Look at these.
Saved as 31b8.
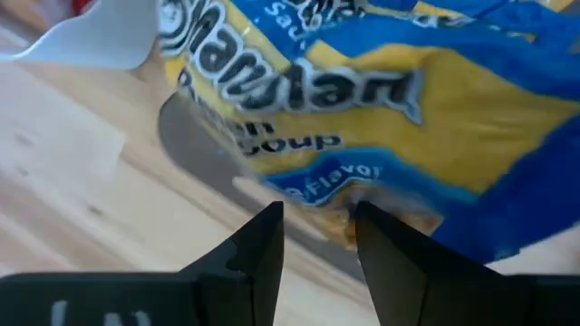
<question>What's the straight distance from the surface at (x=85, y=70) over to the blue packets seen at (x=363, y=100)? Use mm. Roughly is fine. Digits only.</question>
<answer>253</answer>
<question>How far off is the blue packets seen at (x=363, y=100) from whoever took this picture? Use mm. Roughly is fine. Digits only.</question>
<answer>70</answer>
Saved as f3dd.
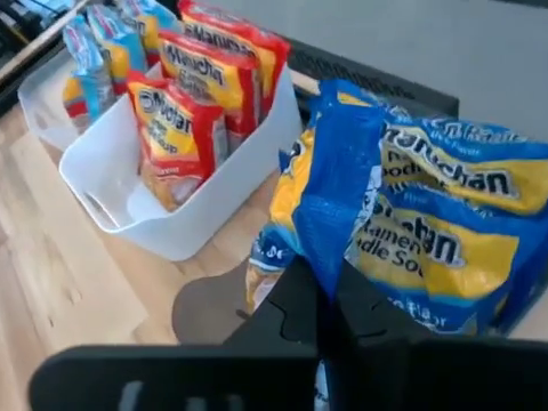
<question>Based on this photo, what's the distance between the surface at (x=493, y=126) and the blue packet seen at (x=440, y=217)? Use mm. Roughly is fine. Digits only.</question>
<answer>59</answer>
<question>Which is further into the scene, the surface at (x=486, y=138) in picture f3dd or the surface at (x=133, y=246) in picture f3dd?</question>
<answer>surface at (x=133, y=246) in picture f3dd</answer>
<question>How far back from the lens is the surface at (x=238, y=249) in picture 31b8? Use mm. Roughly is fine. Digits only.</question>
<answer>68</answer>
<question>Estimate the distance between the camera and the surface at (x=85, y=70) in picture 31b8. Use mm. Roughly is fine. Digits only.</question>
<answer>233</answer>
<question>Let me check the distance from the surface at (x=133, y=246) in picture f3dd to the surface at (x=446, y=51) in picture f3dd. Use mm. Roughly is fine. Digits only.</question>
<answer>1482</answer>
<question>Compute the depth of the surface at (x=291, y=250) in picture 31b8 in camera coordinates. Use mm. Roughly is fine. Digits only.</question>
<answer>214</answer>
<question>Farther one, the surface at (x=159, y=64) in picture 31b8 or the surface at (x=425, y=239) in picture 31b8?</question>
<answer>surface at (x=159, y=64) in picture 31b8</answer>
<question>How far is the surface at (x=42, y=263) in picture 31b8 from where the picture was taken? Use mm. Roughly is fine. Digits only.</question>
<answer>265</answer>
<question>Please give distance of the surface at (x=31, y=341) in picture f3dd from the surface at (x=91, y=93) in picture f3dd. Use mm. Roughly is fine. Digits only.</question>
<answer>251</answer>
